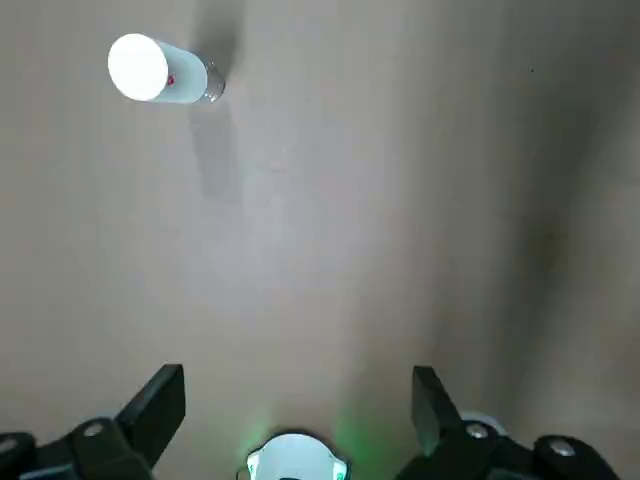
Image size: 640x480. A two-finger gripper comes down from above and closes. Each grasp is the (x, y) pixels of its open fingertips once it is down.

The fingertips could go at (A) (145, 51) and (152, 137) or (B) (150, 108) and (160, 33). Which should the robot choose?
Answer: B

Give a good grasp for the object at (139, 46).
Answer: [[150, 110], [156, 29]]

